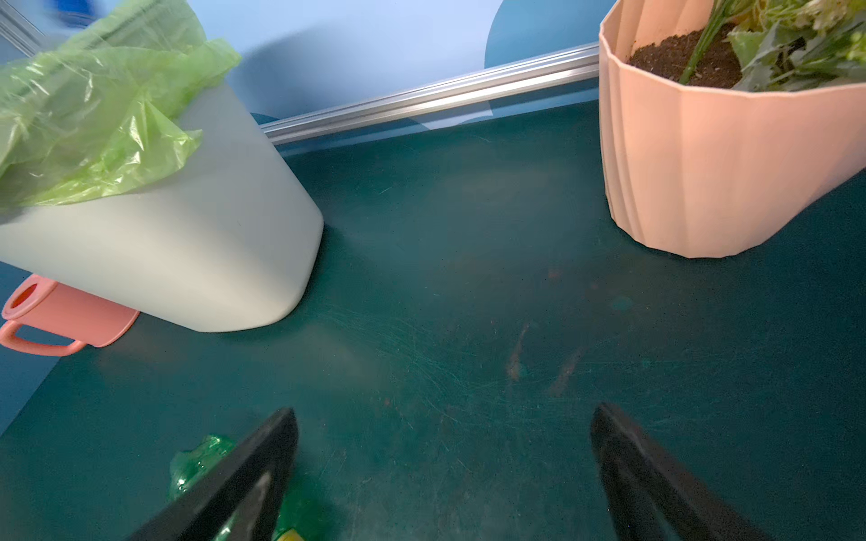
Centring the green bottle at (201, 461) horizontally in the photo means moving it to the right.
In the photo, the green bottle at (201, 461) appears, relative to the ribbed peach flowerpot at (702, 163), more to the left.
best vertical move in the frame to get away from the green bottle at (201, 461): up
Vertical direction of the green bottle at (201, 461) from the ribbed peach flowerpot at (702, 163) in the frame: down
